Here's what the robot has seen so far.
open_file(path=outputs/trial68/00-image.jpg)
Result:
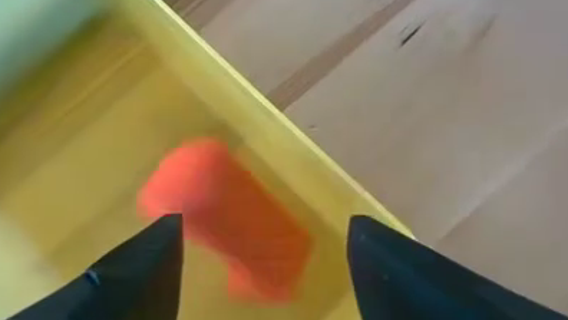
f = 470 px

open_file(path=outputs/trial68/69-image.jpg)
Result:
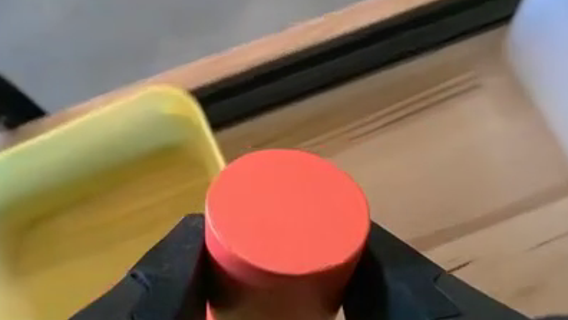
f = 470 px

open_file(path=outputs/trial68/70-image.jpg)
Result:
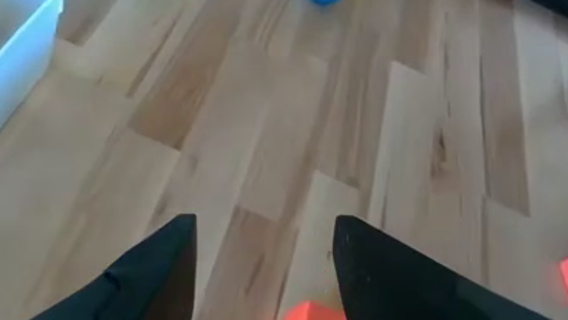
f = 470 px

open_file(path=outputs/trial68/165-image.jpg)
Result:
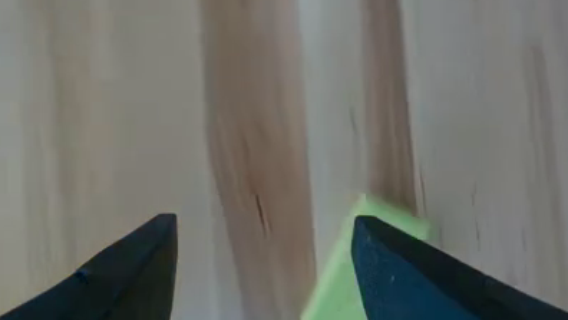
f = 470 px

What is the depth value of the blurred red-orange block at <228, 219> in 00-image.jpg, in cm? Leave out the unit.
19.2

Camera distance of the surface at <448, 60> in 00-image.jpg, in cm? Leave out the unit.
22.2

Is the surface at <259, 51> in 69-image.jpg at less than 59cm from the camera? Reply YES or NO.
YES

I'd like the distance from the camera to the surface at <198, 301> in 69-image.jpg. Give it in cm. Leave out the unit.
8.3

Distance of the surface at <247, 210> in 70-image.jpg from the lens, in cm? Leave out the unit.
29.0

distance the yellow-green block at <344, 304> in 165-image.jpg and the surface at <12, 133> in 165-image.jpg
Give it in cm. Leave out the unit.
17.0

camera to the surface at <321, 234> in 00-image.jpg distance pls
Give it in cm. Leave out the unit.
20.7

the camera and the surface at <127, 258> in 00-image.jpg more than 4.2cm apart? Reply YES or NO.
YES

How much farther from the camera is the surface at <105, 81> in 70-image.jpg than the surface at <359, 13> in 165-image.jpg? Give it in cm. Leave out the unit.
8.9

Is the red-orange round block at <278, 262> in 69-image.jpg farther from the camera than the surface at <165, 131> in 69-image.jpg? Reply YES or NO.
NO

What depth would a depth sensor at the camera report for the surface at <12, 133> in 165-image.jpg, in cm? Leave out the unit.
20.4

